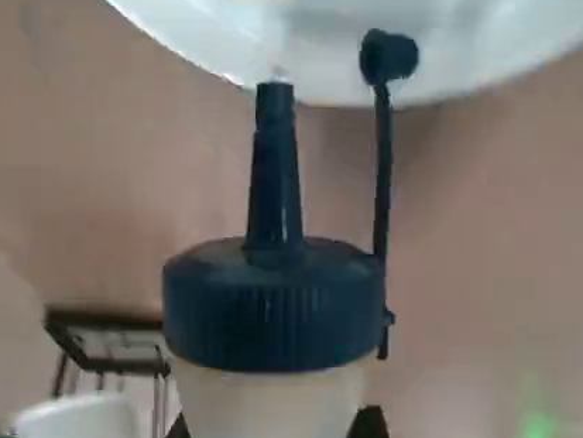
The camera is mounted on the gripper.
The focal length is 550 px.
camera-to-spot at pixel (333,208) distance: 30.0 cm
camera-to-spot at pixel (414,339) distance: 45.9 cm
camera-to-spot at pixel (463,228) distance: 30.8 cm
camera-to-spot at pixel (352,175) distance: 27.5 cm
